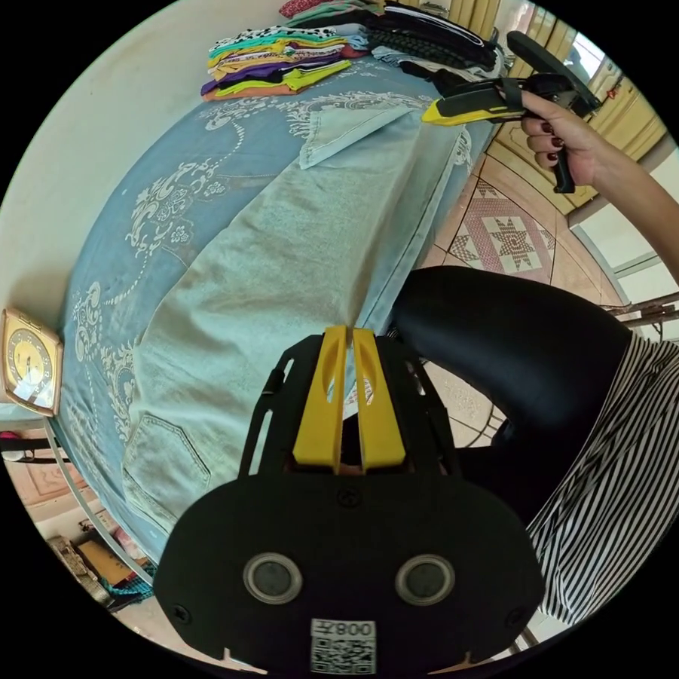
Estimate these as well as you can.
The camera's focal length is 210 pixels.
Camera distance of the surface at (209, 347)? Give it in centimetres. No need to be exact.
28
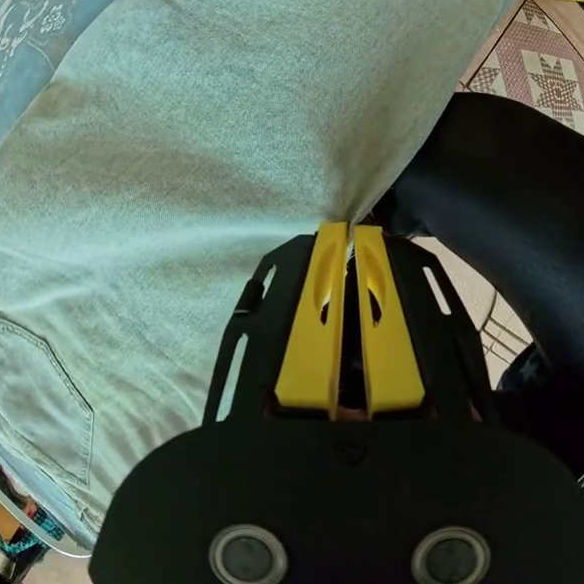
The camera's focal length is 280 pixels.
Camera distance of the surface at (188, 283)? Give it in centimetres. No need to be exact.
21
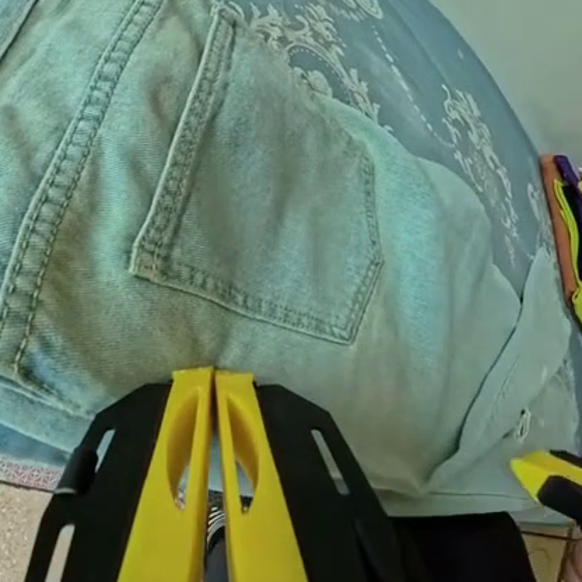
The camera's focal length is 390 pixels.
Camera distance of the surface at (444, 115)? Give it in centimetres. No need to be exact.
60
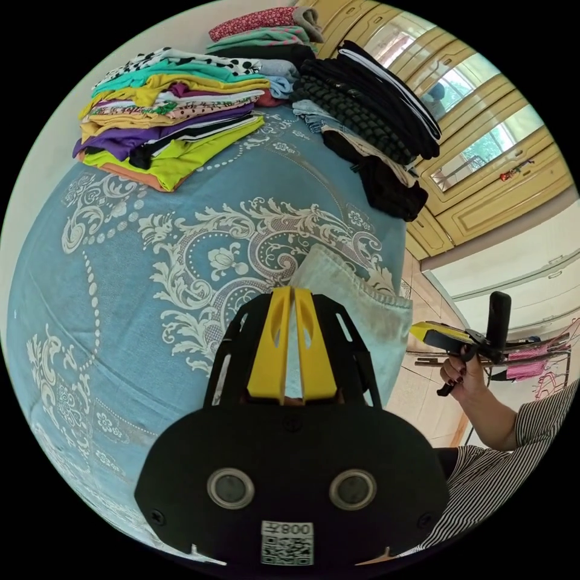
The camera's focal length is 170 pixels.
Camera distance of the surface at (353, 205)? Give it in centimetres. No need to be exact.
35
